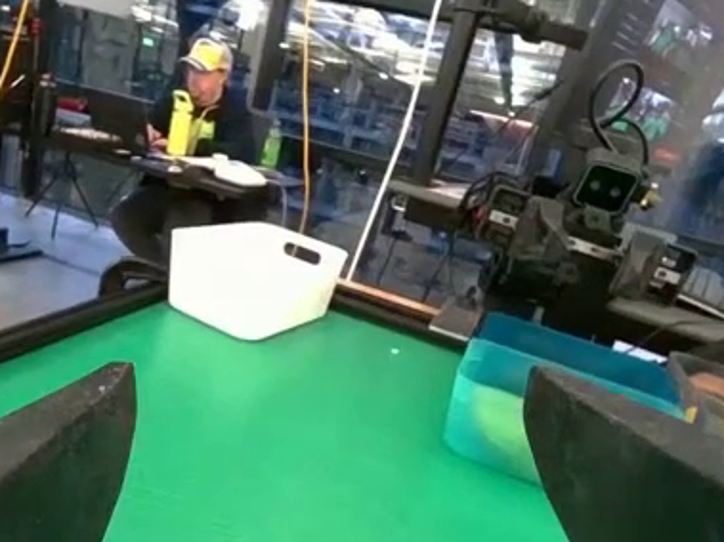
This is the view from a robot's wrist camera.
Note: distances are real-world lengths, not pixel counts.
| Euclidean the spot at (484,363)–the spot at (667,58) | 1.00 meters |
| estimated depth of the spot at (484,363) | 0.62 meters |
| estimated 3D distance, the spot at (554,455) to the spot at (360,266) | 1.24 meters |
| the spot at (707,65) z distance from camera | 1.50 meters |
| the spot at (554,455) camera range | 0.11 meters |
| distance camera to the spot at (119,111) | 2.77 meters |
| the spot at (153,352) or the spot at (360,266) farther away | the spot at (360,266) |
